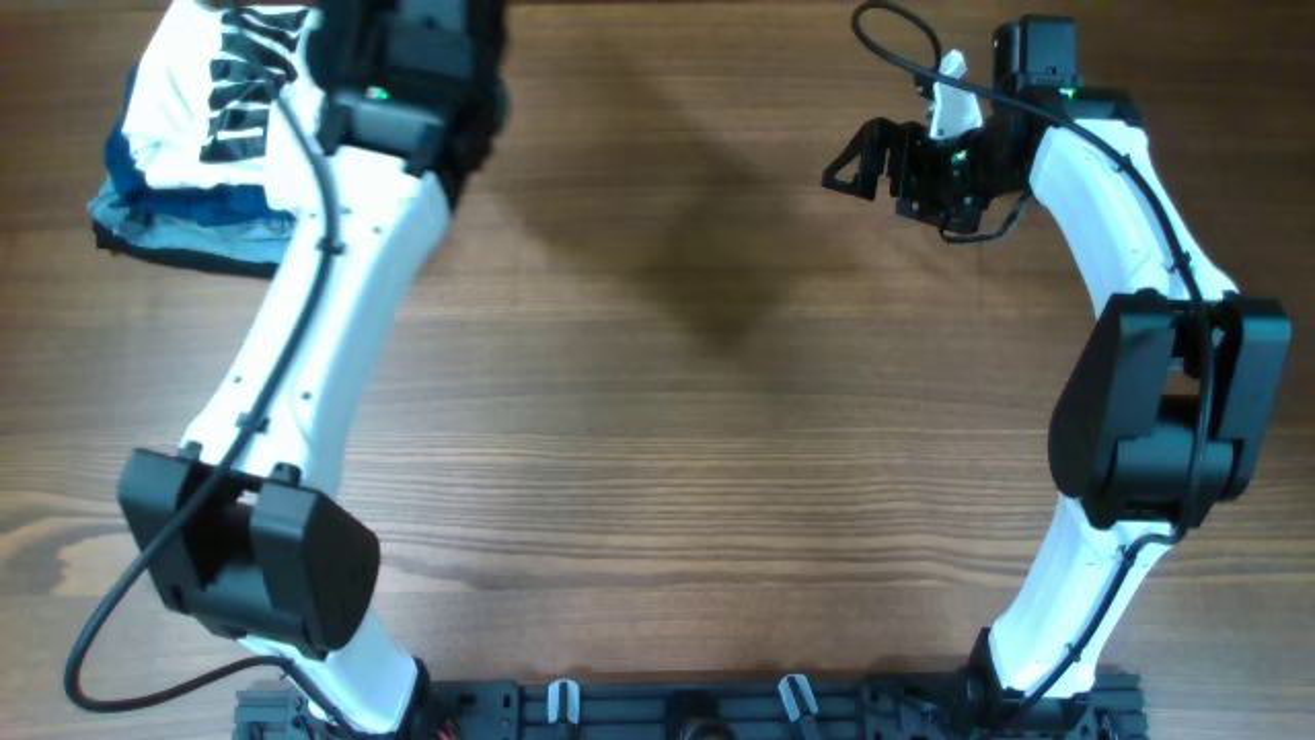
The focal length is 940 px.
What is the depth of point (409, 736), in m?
0.701
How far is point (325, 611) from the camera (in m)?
0.445
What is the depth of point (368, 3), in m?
0.615
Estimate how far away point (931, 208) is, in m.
0.825
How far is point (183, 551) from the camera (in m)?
0.437
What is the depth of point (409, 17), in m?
0.525
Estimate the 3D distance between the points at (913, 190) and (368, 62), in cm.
44.5
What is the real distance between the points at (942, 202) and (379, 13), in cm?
47.8
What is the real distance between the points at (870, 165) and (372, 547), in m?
0.522
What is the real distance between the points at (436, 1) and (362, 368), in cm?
21.0
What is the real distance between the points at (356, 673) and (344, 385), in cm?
22.5
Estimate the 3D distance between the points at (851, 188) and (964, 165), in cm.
9.7
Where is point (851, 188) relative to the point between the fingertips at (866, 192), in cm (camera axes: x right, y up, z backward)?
-3.1, -1.2, 8.1
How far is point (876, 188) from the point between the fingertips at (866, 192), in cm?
9.3
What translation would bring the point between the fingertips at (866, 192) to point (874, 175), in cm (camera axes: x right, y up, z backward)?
-1.4, -0.3, 9.3
